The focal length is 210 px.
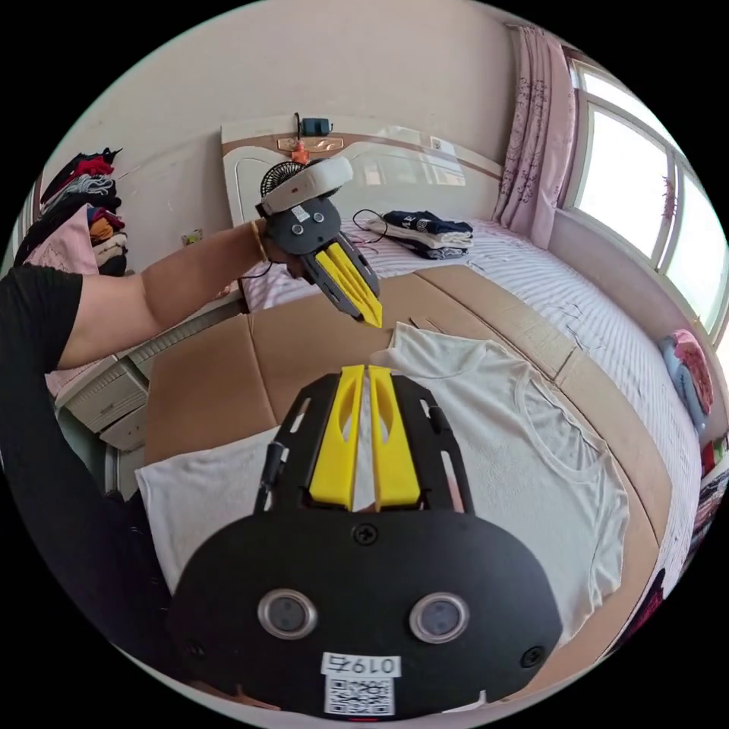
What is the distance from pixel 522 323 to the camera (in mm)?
494

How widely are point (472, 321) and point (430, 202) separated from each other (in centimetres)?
122.3

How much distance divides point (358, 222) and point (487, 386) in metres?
0.972

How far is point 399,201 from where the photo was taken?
1053 mm

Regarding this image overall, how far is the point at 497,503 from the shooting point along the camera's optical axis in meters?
0.217

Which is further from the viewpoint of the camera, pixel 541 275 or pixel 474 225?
pixel 474 225

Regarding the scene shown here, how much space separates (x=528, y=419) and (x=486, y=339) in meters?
0.207

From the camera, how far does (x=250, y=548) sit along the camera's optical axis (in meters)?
0.038

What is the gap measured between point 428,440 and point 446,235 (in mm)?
888

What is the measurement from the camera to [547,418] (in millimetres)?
299

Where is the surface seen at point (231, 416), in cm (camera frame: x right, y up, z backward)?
(-20.5, -7.0, -28.6)

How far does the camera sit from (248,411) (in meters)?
0.294

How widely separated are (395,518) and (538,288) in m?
1.101

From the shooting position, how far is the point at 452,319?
1.564ft

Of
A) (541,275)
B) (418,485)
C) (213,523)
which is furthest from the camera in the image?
(541,275)

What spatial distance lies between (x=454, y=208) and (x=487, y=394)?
162.4 cm

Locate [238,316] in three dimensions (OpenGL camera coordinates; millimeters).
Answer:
(-300, 128, -444)

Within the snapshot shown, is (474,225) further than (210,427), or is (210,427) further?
(474,225)

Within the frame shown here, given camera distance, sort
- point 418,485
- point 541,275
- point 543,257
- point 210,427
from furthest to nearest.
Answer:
point 543,257 → point 541,275 → point 210,427 → point 418,485

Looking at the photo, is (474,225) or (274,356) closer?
(274,356)

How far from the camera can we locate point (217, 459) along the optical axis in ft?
0.766

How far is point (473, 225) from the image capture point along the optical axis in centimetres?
124.7

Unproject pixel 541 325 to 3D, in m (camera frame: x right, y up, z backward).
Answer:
(0.518, 0.134, -0.500)
